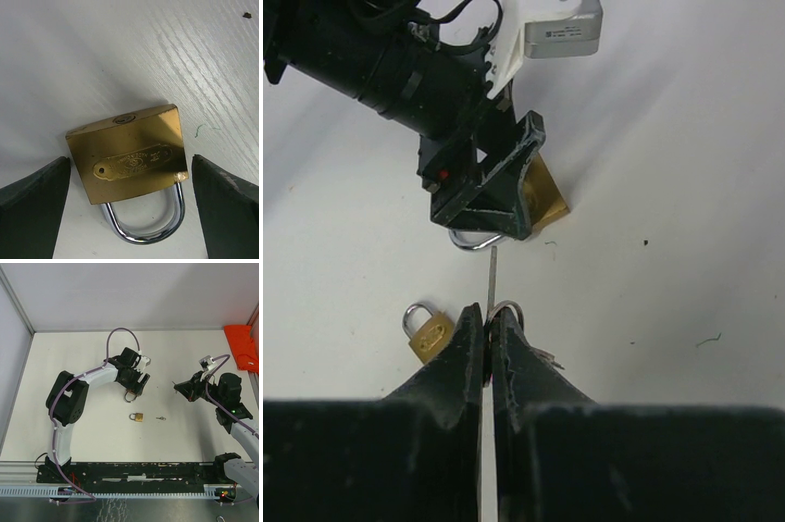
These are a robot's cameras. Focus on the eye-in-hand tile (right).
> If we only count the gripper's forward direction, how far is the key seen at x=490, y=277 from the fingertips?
6.0 inches forward.
